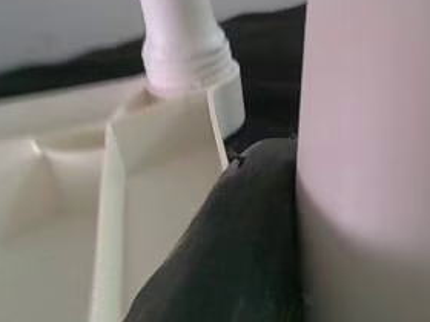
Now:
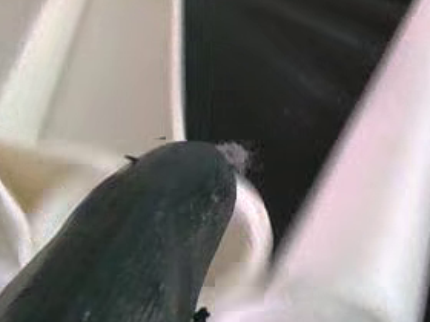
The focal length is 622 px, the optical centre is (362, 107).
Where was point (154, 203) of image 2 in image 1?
on the gripper
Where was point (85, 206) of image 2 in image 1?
on the gripper
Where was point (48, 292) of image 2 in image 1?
on the gripper
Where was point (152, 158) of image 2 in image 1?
on the gripper
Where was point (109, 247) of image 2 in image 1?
on the gripper
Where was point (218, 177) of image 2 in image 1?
on the gripper
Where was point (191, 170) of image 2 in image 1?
on the gripper
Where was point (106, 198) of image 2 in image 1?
on the gripper
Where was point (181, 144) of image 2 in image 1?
on the gripper
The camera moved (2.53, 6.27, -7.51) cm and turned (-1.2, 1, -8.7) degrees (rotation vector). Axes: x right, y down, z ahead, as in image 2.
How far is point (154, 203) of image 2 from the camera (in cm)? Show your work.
In image 1: it moves with the camera, so can't triangulate
Estimated depth ≈ 7.5 cm
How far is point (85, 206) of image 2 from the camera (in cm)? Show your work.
In image 1: it moves with the camera, so can't triangulate
Estimated depth ≈ 7.3 cm
